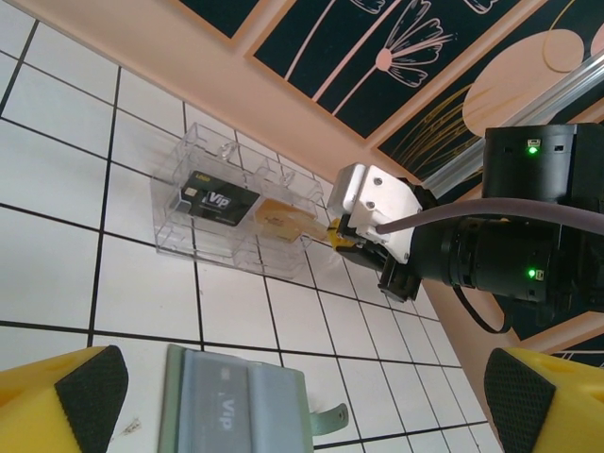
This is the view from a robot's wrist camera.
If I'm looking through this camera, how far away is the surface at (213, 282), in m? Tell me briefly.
The surface at (213, 282) sits 0.409 meters from the camera.
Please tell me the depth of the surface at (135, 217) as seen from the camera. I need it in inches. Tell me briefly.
From the viewpoint of this photo, the surface at (135, 217) is 15.1 inches away.
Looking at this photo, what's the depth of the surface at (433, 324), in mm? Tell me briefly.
The camera sees the surface at (433, 324) at a depth of 766 millimeters.
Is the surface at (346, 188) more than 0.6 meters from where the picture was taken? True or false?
False.
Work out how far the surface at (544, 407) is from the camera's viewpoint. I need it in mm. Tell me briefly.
From the viewpoint of this photo, the surface at (544, 407) is 73 millimeters away.
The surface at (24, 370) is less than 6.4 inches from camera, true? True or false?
True.
